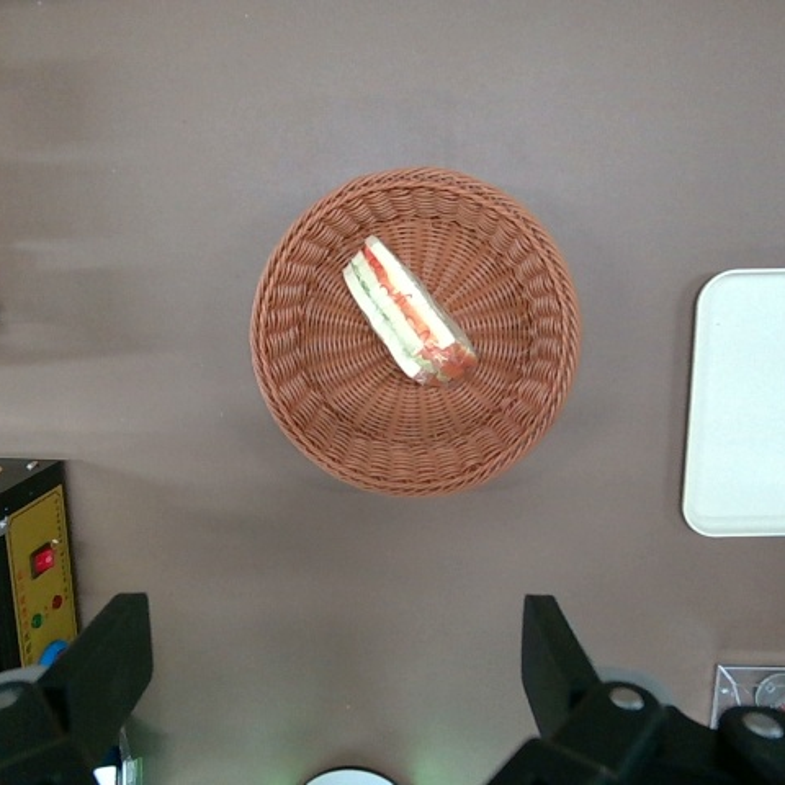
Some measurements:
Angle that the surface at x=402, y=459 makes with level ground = 47°
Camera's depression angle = 79°
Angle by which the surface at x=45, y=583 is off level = 88°
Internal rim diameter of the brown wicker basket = 0.274m
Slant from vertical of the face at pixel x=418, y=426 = 83°
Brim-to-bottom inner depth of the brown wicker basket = 0.048m
